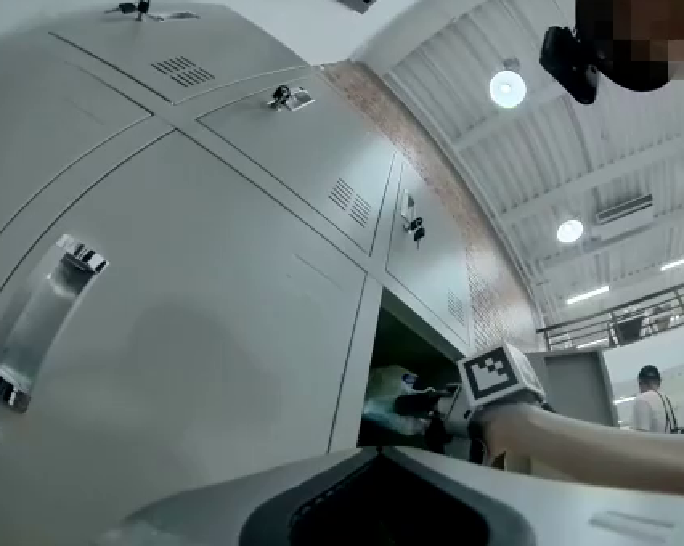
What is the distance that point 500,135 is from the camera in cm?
323.8

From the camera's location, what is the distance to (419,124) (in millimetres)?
3226

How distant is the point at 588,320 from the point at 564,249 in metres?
1.545

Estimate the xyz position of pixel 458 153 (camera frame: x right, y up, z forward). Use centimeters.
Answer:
(178.3, 196.9, 352.5)

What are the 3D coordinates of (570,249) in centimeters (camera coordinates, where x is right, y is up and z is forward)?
(460.8, 69.7, 379.8)

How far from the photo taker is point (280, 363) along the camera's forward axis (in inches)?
6.89

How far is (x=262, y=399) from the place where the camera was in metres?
0.153

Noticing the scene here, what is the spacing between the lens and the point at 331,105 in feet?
1.533

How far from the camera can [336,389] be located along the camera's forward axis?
0.638 ft

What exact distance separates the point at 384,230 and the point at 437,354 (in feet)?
0.761

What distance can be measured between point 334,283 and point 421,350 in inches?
9.19

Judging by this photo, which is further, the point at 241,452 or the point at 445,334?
the point at 445,334

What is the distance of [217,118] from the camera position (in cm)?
25.0

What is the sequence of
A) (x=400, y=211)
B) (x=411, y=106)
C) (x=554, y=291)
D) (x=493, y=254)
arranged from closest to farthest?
(x=400, y=211), (x=493, y=254), (x=411, y=106), (x=554, y=291)

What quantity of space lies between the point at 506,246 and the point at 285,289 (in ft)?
16.375

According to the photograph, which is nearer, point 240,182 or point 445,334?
point 240,182

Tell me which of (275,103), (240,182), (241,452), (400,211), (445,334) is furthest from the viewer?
(400,211)

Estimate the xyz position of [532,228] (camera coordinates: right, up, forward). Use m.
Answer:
(3.578, 0.993, 3.898)

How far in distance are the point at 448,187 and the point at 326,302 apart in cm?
285.2

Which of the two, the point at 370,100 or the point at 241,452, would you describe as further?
the point at 370,100

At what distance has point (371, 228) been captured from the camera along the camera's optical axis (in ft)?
1.153

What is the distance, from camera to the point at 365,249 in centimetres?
31.7

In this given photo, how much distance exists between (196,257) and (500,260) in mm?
3709
